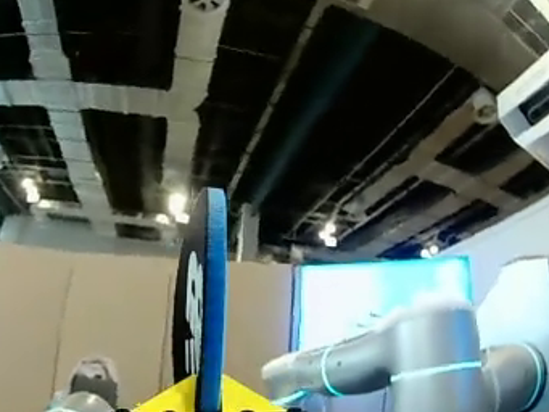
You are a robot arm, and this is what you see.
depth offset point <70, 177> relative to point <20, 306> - 4.92 metres
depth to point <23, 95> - 4.78 metres
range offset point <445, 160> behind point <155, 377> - 4.78 metres
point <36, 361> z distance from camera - 1.73 metres
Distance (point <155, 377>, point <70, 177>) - 6.55 metres
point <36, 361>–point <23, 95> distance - 5.30 metres
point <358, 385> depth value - 0.44 metres
